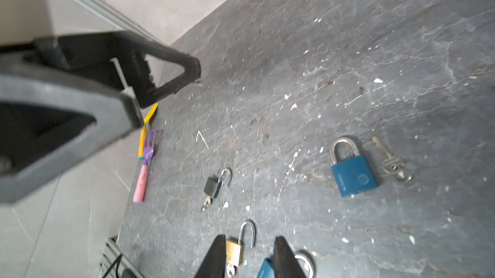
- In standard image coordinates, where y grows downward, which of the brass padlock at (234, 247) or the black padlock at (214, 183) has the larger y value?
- The brass padlock
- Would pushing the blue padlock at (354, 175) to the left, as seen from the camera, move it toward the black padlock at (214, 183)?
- Yes
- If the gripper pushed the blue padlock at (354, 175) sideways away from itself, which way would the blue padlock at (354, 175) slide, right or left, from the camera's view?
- Right
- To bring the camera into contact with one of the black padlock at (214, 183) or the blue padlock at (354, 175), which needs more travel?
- The black padlock
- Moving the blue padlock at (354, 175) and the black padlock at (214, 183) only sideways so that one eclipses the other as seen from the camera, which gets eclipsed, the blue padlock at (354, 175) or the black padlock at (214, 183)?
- The black padlock
